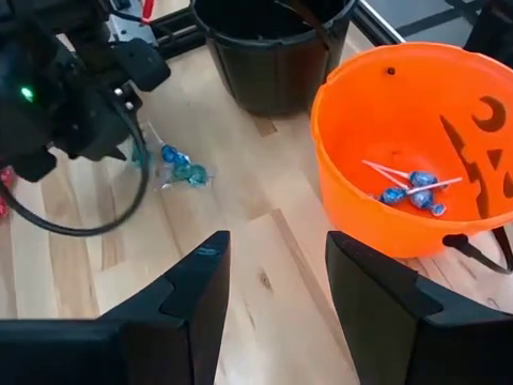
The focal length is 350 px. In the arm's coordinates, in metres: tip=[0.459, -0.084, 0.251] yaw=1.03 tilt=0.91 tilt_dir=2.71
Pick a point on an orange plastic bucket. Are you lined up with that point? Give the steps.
Orange plastic bucket: at (422, 107)
Going straight down, the gripper lands at: (305, 347)
Error right in the image ≈ 0.137 m
Error up in the image ≈ 0.213 m
Image right, in the arm's axes = (cos(yaw), sin(yaw)) = (cos(1.03), sin(1.03)) = (0.515, 0.857)
Image up, in the arm's axes = (-sin(yaw), cos(yaw)) = (-0.857, 0.515)
Move = error right × image right + error up × image up = 0.137 × (0.515, 0.857) + 0.213 × (-0.857, 0.515) = (-0.112, 0.227) m
New position = tip + move = (0.459, -0.084) + (-0.112, 0.227) = (0.347, 0.143) m
Distance to move = √((-0.112)² + 0.227²) = 0.253 m
Lined up (within 0.02 m)? 0.253 ≥ 0.02, so no
